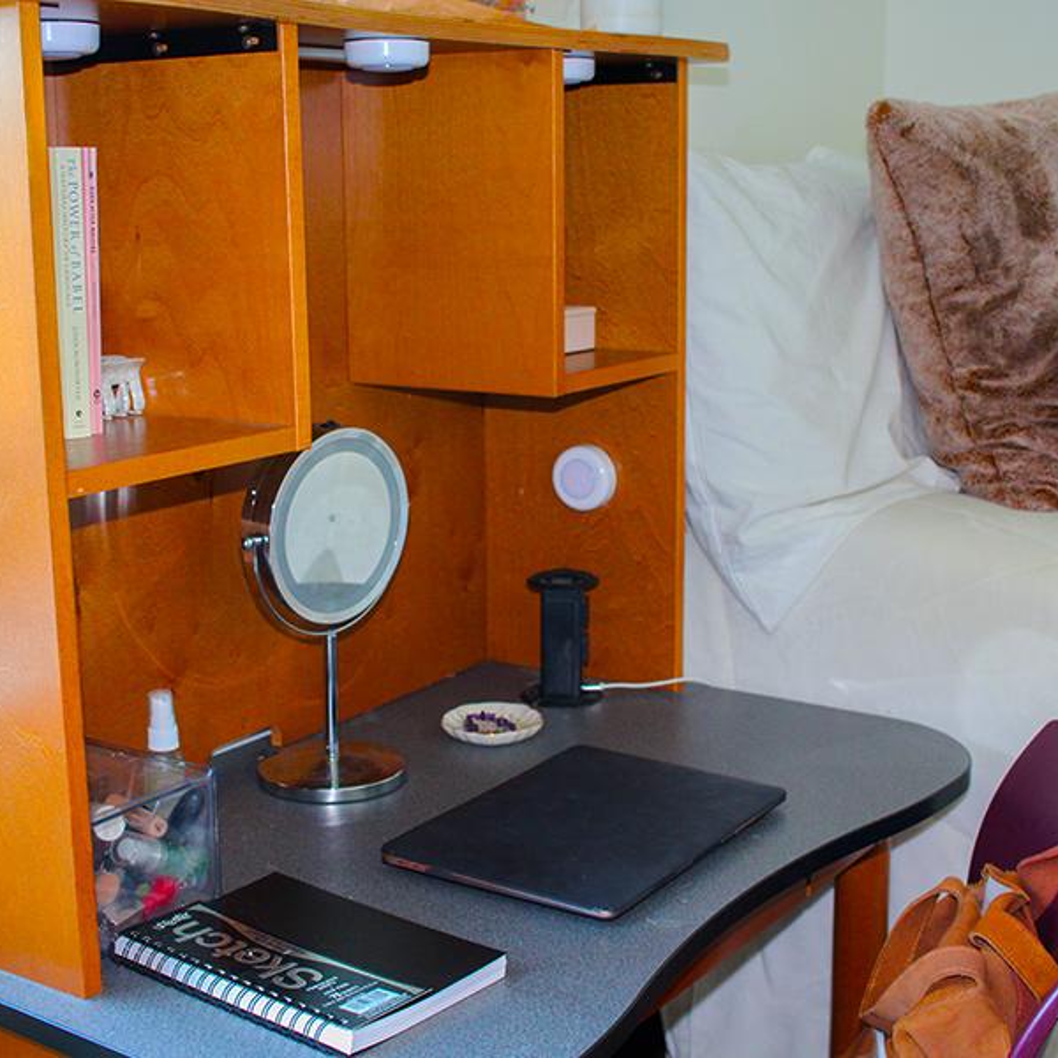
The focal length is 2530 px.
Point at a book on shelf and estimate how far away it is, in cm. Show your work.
Location: (76, 288)
Opposite edges: (69, 147), (83, 436)
Size in pixels = sqrt((83 - 69)^2 + (436 - 147)^2) = 289 px
Physical size: about 22.8 cm
Depth = focal length * physical size / size in pixels = 2530 * 22.8 / 289 = 199.6 cm
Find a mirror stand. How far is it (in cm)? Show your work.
Location: (328, 589)
Opposite edges: (325, 801), (332, 427)
Size in pixels = sqrt((332 - 325)^2 + (801 - 427)^2) = 374 px
Physical size: about 34.0 cm
Depth = focal length * physical size / size in pixels = 2530 * 34.0 / 374 = 230.0 cm
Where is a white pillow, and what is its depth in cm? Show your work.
Location: (789, 374)
Opposite edges: (782, 166), (785, 614)
Size in pixels = sqrt((785 - 782)^2 + (614 - 166)^2) = 448 px
Physical size: about 47.5 cm
Depth = focal length * physical size / size in pixels = 2530 * 47.5 / 448 = 268.2 cm
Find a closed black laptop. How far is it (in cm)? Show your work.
Location: (584, 831)
Opposite edges: (383, 859), (782, 799)
Size in pixels = sqrt((782 - 383)^2 + (859 - 799)^2) = 403 px
Physical size: about 35.0 cm
Depth = focal length * physical size / size in pixels = 2530 * 35.0 / 403 = 219.7 cm
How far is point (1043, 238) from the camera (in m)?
2.664
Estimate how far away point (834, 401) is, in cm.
272.2
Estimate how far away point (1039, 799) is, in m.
2.103
